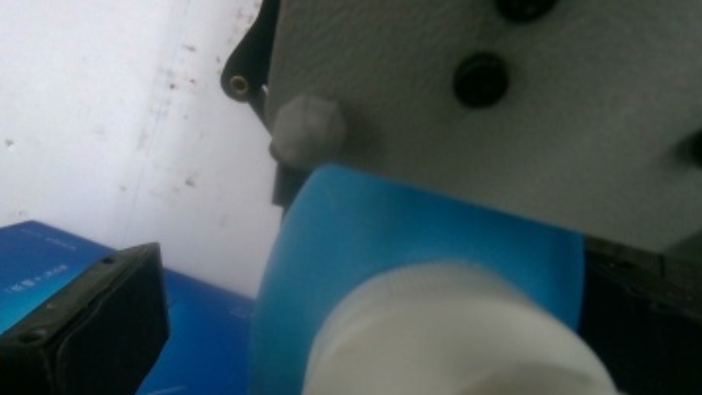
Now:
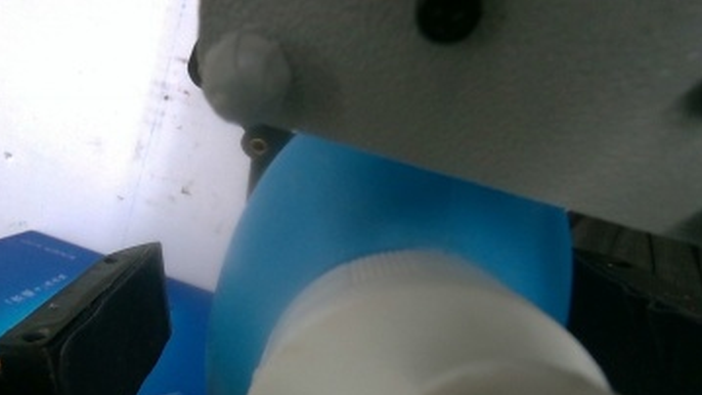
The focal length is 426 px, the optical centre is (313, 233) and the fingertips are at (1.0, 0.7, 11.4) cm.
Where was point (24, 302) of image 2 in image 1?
[24, 292]
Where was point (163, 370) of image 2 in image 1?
[166, 364]
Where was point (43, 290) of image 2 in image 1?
[44, 280]
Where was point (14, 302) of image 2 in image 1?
[14, 291]
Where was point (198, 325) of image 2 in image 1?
[202, 320]
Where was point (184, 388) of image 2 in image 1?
[188, 381]
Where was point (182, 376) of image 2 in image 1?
[186, 370]
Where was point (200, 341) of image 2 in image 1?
[205, 337]
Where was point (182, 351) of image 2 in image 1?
[186, 345]
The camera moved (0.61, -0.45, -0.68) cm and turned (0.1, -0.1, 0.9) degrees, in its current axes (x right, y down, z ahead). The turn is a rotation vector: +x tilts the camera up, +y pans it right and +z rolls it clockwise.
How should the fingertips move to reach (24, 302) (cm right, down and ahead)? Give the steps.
Match in image 1: (24, 292)
Lens distortion: small
Corrected for the turn = (24, 292) rotated by (-0.1, 0.1, -0.9) degrees = (26, 297)
Parallax in y = 297 - 302 = -5 px, too small to triangulate
Depth by eye ≈ 26.9 cm
Right of the camera ≈ -18.4 cm
Down from the camera ≈ 4.4 cm
From the fingertips = (right, down, depth) - fingertips = (-18.4, 4.4, 26.9) - (1.0, 0.7, 11.4) = (-19.4, 3.7, 15.5) cm
If I closed now, would that point be between the fingertips? no
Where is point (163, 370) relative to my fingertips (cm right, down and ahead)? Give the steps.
Match in image 1: (166, 364)
Lens distortion: small
Corrected for the turn = (166, 364) rotated by (-0.1, 0.1, -0.9) degrees = (169, 367)
Parallax in x = 169 - 163 = 6 px, too small to triangulate
Depth by eye ≈ 25.3 cm
Right of the camera = (x - centre x) × depth / focal length = (163 - 313) × 25.3 / 426 = -8.9 cm
Down from the camera = (y - centre y) × depth / focal length = (370 - 233) × 25.3 / 426 = 8.1 cm
From the fingertips = (right, down, depth) - fingertips = (-8.9, 8.1, 25.3) - (1.0, 0.7, 11.4) = (-9.9, 7.4, 13.9) cm
If I closed now, would that point be between the fingertips? no
